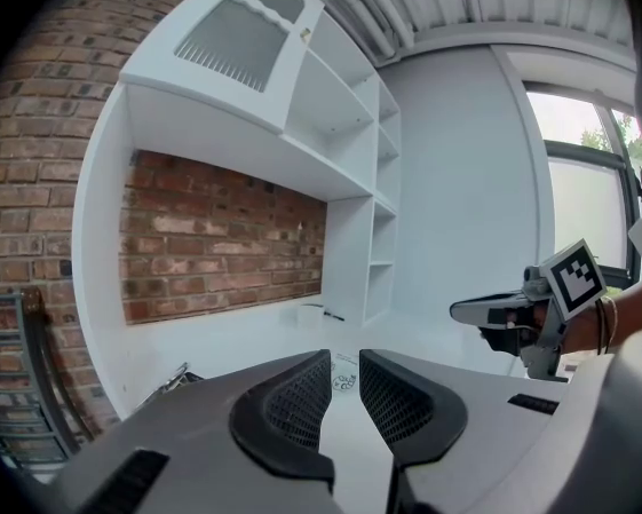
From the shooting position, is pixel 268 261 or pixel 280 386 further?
pixel 268 261

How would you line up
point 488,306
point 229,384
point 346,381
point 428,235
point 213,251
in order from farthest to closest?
point 428,235
point 213,251
point 346,381
point 488,306
point 229,384

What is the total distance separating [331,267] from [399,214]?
17.81 inches

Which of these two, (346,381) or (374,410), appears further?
(346,381)

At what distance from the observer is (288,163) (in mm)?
430

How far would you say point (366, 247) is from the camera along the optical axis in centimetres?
62.8

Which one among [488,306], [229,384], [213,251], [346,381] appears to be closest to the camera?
[229,384]

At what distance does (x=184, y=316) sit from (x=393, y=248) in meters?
0.90

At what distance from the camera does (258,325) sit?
0.56 m

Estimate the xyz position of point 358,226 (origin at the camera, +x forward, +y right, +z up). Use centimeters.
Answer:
(65.2, 14.4, 12.0)

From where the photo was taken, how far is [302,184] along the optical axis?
58.4cm

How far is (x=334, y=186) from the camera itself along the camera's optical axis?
57.2 centimetres

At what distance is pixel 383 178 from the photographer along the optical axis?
856mm

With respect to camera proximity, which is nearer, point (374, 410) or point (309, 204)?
point (374, 410)

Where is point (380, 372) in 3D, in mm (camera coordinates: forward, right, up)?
(76, 30, -60)

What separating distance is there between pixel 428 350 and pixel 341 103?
35.92 inches

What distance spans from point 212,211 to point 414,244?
0.86m

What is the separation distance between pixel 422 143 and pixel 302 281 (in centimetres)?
96.6

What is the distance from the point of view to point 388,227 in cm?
84.3

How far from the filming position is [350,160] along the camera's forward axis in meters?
0.66

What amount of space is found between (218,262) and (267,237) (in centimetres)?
20.5

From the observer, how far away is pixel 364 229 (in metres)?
0.64

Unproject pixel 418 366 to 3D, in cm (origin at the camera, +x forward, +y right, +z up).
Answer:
(6.5, 4.5, -5.2)
